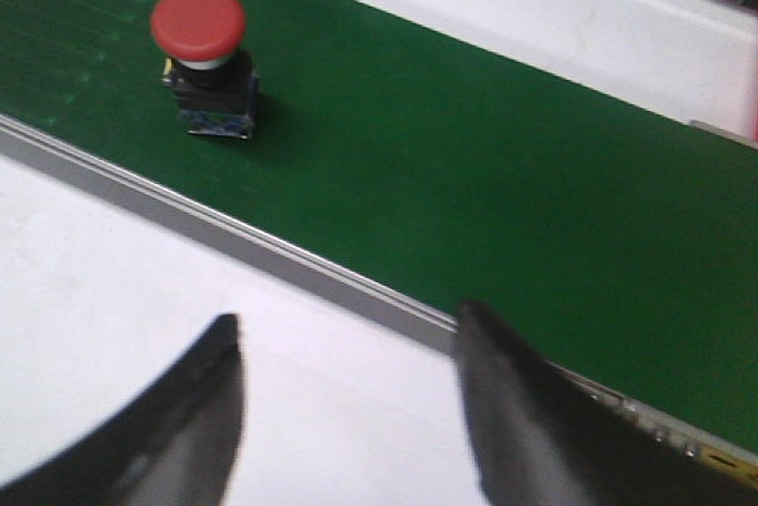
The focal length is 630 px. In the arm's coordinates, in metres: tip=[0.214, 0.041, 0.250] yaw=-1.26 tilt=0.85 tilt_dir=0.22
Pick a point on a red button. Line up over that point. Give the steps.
Red button: pixel (203, 53)
Going straight down, the gripper lands at: (313, 463)
Error right in the image ≈ -0.048 m
Error up in the image ≈ 0.132 m
Image right, in the arm's axes = (cos(yaw), sin(yaw)) = (cos(-1.26), sin(-1.26)) = (0.306, -0.952)
Image up, in the arm's axes = (-sin(yaw), cos(yaw)) = (0.952, 0.306)
Move = error right × image right + error up × image up = -0.048 × (0.306, -0.952) + 0.132 × (0.952, 0.306) = (0.111, 0.086) m
Target = tip + move = (0.214, 0.041) + (0.111, 0.086) = (0.325, 0.127) m
Length of the move = √(0.111² + 0.086²) = 0.140 m
Lined up already (within 0.02 m)? 0.140 ≥ 0.02, so no
